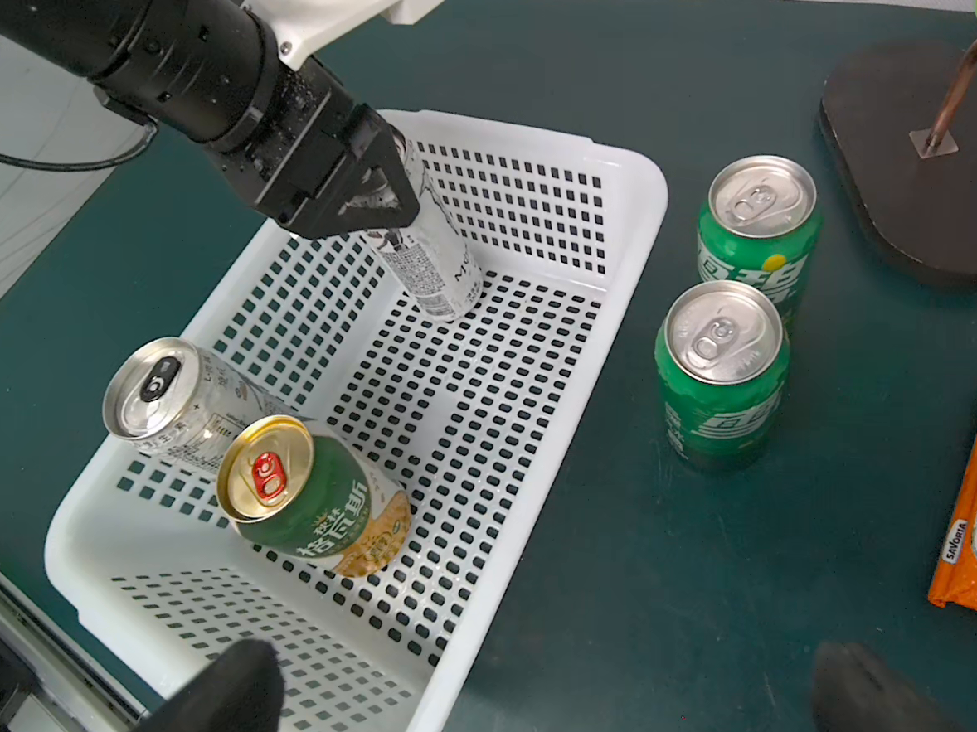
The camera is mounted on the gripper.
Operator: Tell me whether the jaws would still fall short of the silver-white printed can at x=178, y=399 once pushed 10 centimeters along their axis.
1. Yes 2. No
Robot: 1. Yes
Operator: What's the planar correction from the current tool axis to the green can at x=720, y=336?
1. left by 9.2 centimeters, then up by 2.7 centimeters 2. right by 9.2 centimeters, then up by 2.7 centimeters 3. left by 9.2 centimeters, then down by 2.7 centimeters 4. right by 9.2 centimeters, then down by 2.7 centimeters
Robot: 4. right by 9.2 centimeters, then down by 2.7 centimeters
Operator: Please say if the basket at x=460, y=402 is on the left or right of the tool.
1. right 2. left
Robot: 2. left
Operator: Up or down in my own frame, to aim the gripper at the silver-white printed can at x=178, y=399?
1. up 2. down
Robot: 2. down
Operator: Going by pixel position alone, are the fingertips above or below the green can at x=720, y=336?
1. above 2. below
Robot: 2. below
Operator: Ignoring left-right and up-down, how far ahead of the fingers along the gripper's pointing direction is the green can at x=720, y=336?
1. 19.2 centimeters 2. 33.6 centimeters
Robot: 1. 19.2 centimeters
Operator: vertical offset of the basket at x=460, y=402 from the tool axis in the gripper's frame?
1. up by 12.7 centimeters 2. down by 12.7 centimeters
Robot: 2. down by 12.7 centimeters
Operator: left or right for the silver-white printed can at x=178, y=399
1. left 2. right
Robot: 1. left
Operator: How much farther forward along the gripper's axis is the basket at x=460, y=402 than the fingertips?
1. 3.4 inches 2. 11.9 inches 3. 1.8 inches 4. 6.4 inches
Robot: 2. 11.9 inches
